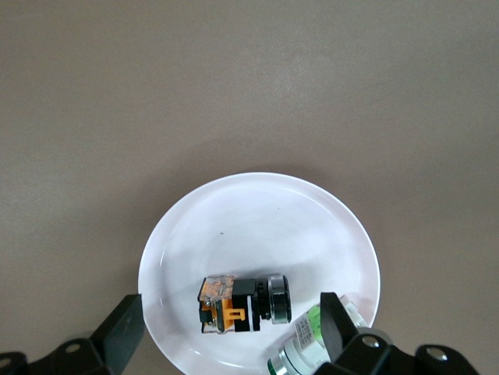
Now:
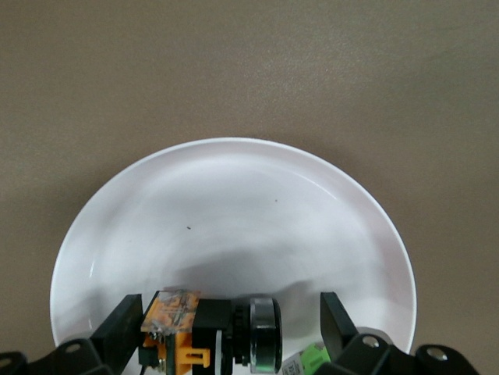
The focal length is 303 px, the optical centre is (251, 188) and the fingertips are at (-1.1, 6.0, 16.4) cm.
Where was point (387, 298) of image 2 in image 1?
[360, 265]
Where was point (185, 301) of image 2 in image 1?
[224, 282]
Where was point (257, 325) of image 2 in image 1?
[273, 292]
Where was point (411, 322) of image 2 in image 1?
[376, 279]
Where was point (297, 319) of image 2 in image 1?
[301, 288]
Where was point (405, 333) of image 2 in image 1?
[375, 288]
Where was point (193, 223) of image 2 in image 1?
[224, 230]
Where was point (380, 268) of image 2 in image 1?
[354, 247]
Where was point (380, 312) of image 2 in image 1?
[357, 276]
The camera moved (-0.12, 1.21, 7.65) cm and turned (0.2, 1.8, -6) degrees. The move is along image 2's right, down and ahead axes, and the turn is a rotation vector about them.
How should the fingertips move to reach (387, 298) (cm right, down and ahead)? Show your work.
In image 1: (360, 265)
Lens distortion: small
With the camera's turn undone = (360, 265) rotated by (-0.2, -1.8, 6) degrees = (341, 276)
Shift in x = 341 - 387 = -46 px
Pixels from centre = 341 - 251 = 90 px
Depth = (focal length * move right - pixels from centre * move ahead) / shift = (303 * (-0.12) - 90 * 7.65) / (-46) = (-36.36 - 688.5) / (-46) = -724.86 / (-46) = 15.8 cm
Right of the camera = (x - centre x) * depth / focal length = (387 - 251) * 15.8 / 303 = 7.1 cm
Down from the camera = (y - centre y) * depth / focal length = (298 - 188) * 15.8 / 303 = 5.7 cm
Offset = (right, down, depth) - fingertips = (7.1, 5.7, 15.8) - (-1.1, 6.0, 16.4) = (8.2, -0.3, -0.6) cm
Would closing now pinch that exact spot? no
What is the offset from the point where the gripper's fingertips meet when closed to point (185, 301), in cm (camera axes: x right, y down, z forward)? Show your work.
In image 1: (224, 282)
Lens distortion: small
With the camera's turn undone = (224, 282) rotated by (-0.2, -1.8, 6) degrees = (205, 280)
Shift in y = 280 - 301 = -21 px
Pixels from centre = 280 - 188 = 92 px
Depth = (focal length * move down - pixels from centre * move ahead) / shift = (303 * 1.21 - 92 * 7.65) / (-21) = (366.63 - 703.8) / (-21) = -337.17 / (-21) = 16.1 cm
Right of the camera = (x - centre x) * depth / focal length = (185 - 251) * 16.1 / 303 = -3.5 cm
Down from the camera = (y - centre y) * depth / focal length = (301 - 188) * 16.1 / 303 = 6.0 cm
Offset = (right, down, depth) - fingertips = (-3.5, 6.0, 16.1) - (-1.1, 6.0, 16.4) = (-2.4, 0.0, -0.3) cm
Would closing now pinch that exact spot? maybe
